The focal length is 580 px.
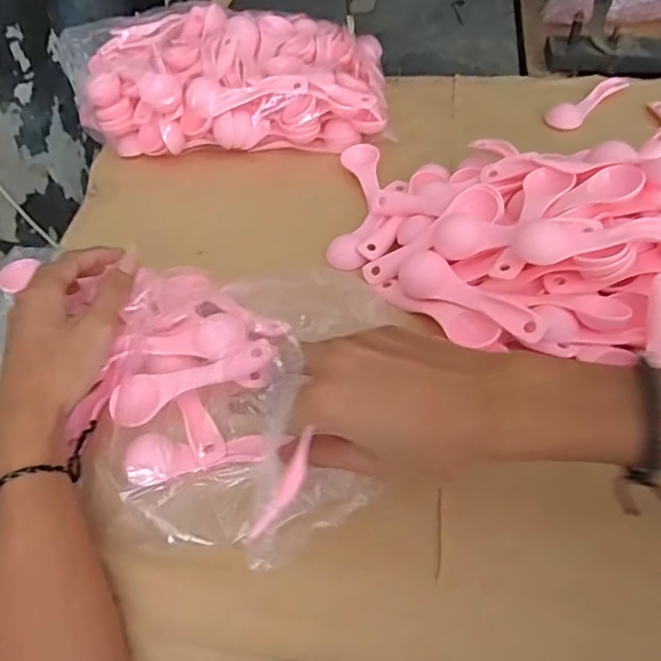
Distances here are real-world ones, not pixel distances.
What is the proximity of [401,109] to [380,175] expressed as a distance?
0.124 metres

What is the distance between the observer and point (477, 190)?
16.82 inches

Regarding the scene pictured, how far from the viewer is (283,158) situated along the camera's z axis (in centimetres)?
59.6

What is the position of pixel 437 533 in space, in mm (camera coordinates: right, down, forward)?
(60, 114, 318)

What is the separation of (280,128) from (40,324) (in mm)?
309

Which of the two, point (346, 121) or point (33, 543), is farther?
point (346, 121)

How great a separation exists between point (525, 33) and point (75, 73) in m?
0.530

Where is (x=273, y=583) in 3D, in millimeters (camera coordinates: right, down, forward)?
(-30, 131, 297)

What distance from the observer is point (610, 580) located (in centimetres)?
30.5

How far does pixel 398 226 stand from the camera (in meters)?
0.473

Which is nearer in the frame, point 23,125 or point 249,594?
point 249,594

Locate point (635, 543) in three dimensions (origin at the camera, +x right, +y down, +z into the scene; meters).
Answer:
(0.168, 0.117, 0.307)

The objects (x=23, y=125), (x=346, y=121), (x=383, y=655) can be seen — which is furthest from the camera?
(x=23, y=125)

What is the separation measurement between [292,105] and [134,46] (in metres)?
0.189

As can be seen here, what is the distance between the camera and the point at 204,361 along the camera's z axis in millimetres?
412

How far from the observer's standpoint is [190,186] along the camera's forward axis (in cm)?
60.4

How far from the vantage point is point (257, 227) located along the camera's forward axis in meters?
0.616

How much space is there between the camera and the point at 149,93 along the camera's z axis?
1.834 feet

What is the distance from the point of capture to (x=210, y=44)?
58.3 centimetres

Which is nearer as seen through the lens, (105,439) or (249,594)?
(249,594)

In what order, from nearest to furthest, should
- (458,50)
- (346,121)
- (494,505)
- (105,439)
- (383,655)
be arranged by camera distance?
(383,655), (494,505), (105,439), (346,121), (458,50)

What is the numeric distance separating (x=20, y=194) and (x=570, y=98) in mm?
992

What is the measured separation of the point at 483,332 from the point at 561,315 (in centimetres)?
5.2
